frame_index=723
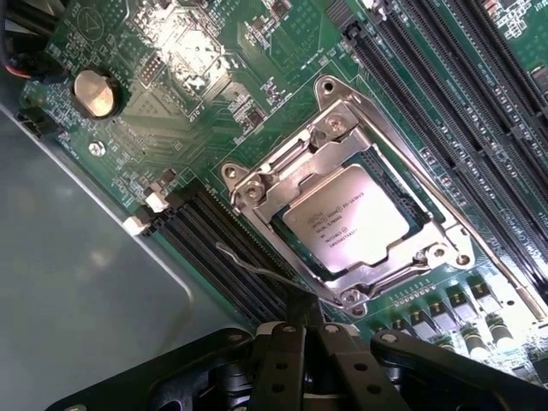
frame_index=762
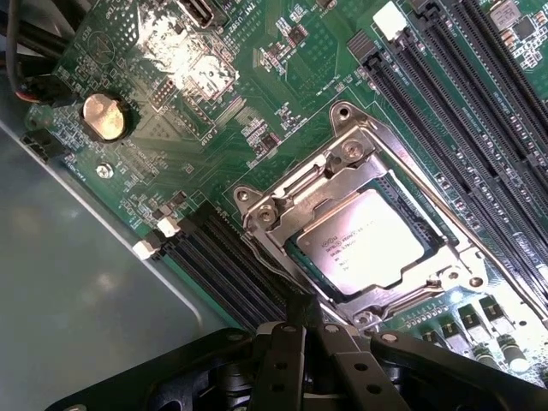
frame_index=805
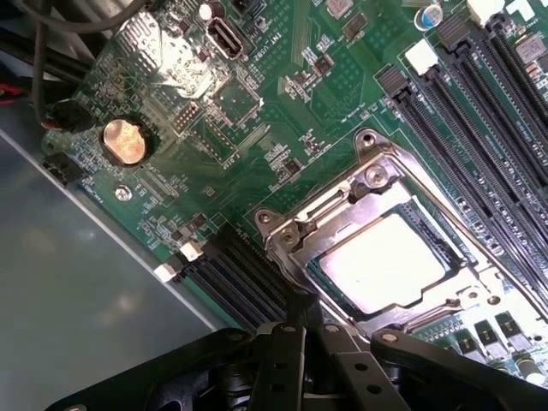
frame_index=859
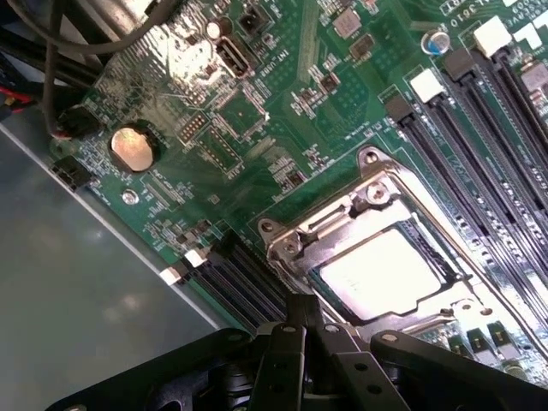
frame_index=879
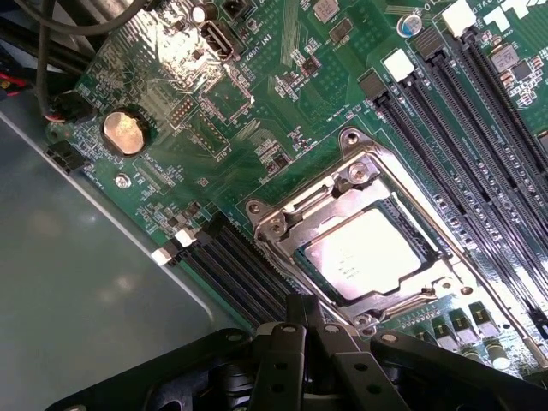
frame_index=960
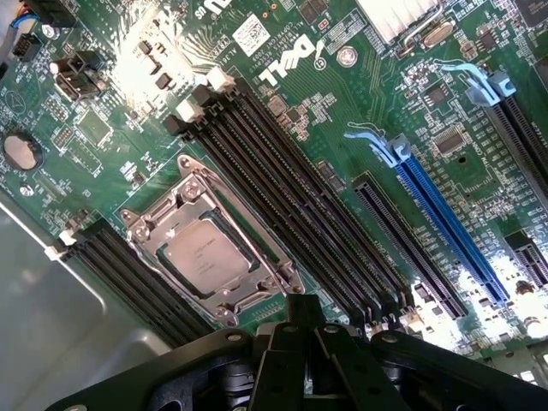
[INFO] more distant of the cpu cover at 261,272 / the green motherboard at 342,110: cpu cover
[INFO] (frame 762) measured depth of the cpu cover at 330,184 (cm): 13.4
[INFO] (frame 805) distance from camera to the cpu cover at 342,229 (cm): 14.2
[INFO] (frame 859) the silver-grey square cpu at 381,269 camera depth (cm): 14.8
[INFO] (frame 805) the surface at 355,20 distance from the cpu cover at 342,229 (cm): 7.8
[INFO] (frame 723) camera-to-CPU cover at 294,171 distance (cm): 13.9
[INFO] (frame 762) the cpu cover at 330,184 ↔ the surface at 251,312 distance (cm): 8.5
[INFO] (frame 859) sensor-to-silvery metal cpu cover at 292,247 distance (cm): 15.5
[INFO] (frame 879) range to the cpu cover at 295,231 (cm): 15.7
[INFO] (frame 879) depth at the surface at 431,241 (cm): 14.8
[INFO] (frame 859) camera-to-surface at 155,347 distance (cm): 15.9
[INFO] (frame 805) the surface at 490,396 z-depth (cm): 7.4
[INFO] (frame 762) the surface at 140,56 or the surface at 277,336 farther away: surface at 140,56
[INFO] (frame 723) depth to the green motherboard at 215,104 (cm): 14.2
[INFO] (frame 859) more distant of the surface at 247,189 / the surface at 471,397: surface at 247,189
